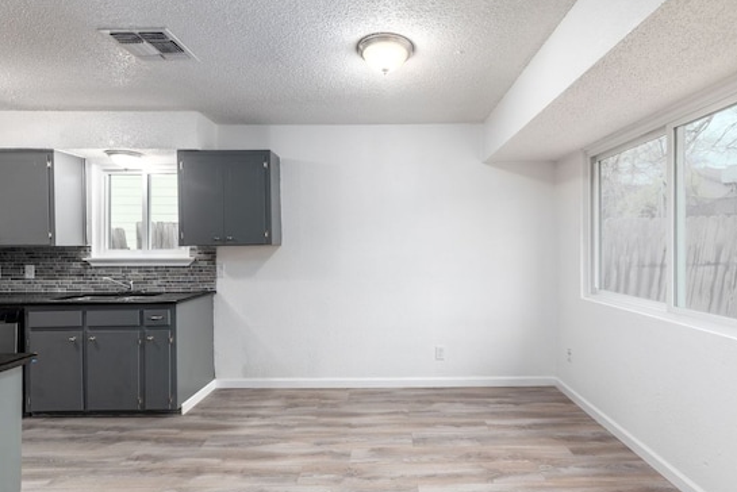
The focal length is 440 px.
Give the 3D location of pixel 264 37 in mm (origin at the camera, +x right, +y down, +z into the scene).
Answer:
(-559, -1129, 2392)

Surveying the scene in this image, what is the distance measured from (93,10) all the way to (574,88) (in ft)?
7.76

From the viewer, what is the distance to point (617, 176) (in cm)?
319

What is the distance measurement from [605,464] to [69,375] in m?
3.78

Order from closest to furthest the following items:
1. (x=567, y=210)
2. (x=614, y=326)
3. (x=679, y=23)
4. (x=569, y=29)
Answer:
(x=679, y=23) → (x=569, y=29) → (x=614, y=326) → (x=567, y=210)

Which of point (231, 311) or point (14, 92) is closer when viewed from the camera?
point (14, 92)

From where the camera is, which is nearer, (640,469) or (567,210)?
(640,469)

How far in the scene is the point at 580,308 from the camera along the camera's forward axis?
349 centimetres

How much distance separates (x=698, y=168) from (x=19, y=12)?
3.56 metres

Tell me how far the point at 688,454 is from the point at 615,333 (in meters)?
0.88

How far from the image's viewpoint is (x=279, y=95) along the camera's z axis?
331 centimetres

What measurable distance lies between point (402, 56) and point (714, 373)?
226 cm

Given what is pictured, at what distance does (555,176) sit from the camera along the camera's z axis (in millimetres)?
3998

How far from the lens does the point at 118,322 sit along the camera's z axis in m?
3.42

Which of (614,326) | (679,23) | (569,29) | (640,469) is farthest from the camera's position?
(614,326)

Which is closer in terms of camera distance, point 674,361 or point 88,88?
point 674,361

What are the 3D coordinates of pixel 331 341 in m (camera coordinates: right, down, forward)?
(-0.34, 0.89, 4.10)

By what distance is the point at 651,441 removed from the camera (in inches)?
98.4

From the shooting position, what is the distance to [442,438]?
2.92 metres

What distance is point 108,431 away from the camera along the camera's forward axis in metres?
3.21

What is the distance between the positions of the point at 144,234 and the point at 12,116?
1.36 metres

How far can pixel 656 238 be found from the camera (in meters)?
2.68

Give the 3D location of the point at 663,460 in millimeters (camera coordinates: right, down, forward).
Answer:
(1662, 1208, 2378)
